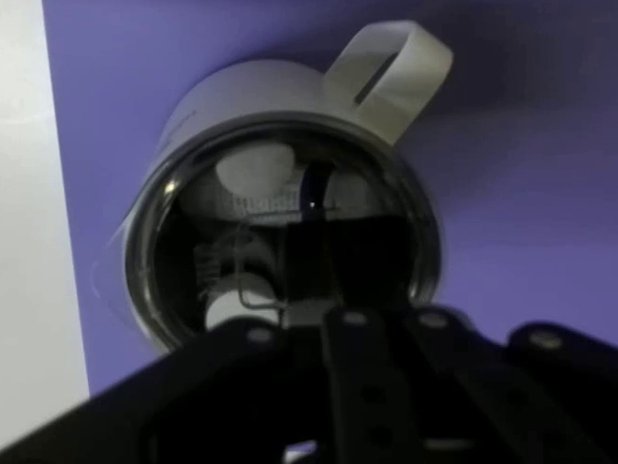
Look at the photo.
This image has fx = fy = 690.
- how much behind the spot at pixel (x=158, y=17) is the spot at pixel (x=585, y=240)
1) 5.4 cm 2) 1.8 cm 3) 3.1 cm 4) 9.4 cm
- 1
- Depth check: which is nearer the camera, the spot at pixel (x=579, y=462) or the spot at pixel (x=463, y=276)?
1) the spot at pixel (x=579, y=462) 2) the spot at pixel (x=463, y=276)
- 1
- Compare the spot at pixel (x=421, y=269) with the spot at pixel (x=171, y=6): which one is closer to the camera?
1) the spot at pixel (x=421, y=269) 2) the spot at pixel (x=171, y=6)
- 1
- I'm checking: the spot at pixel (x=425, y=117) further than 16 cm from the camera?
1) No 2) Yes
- 2
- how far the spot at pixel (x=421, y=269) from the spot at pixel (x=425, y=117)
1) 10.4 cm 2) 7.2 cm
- 1
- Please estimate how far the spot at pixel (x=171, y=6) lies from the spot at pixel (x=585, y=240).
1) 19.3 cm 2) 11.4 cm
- 1
